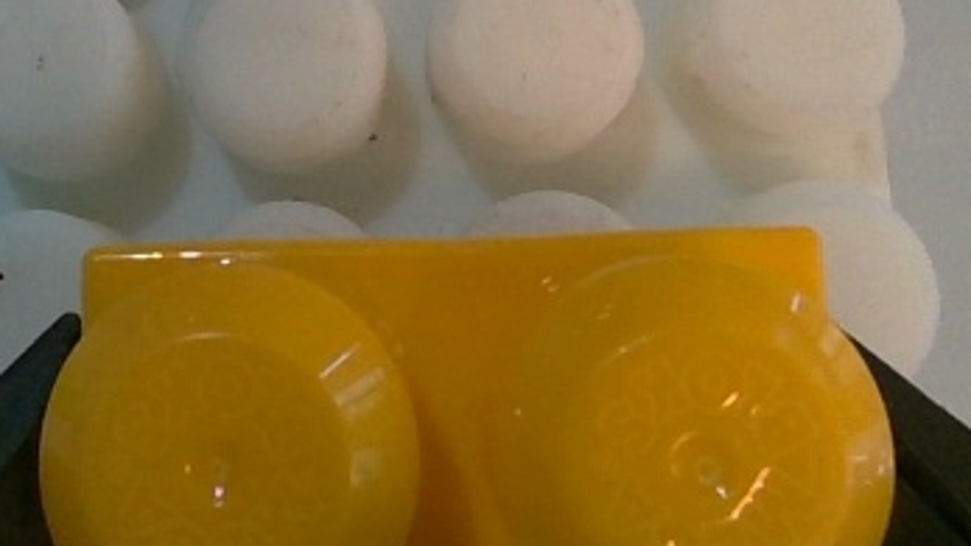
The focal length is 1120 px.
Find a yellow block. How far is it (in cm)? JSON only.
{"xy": [617, 429], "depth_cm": 7.1}
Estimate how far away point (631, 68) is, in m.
0.131
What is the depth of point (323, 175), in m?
0.142
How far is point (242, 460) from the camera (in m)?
0.072
